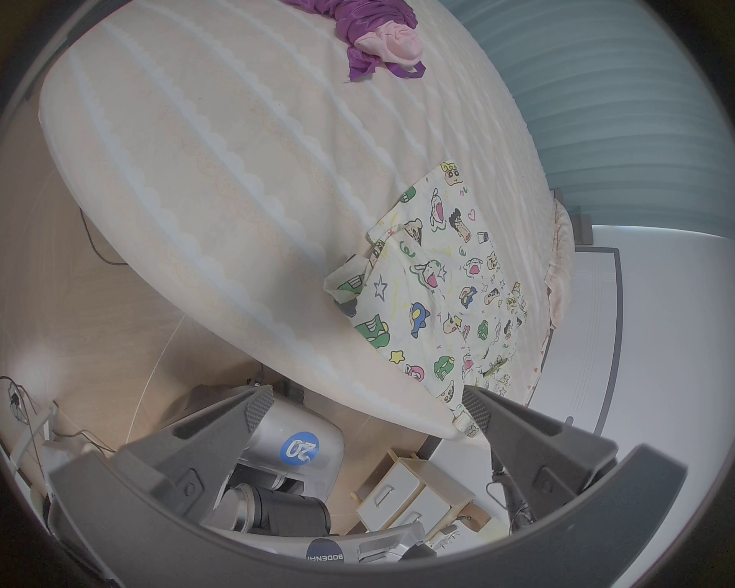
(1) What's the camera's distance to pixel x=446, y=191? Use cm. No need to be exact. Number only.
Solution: 29
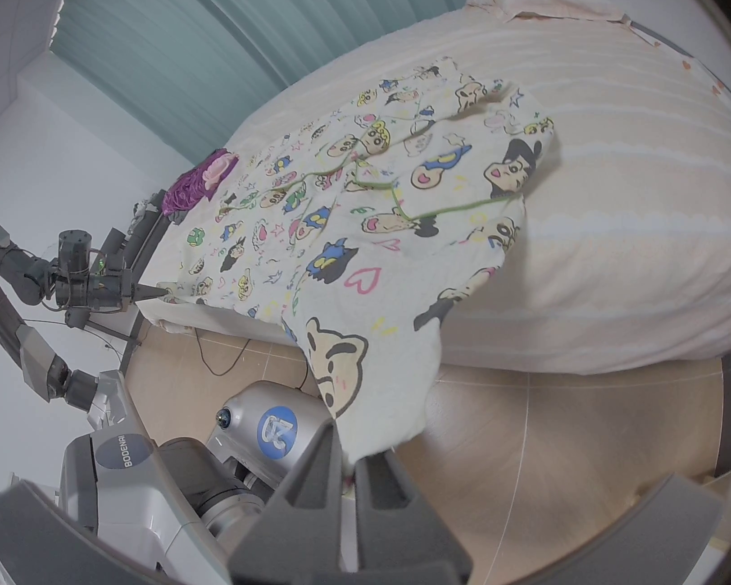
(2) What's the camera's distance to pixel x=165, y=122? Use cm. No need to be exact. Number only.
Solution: 148
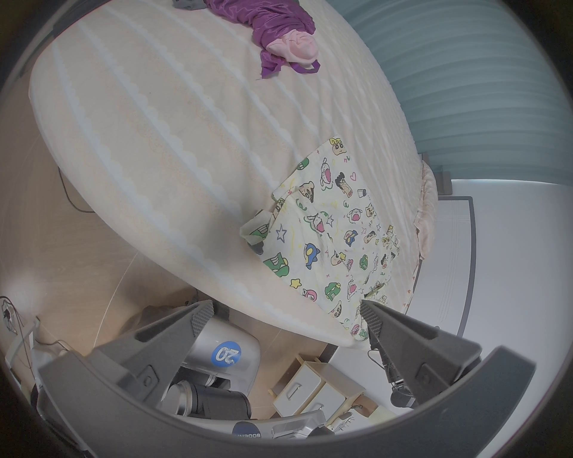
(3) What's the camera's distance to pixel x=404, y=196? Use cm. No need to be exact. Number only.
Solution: 63
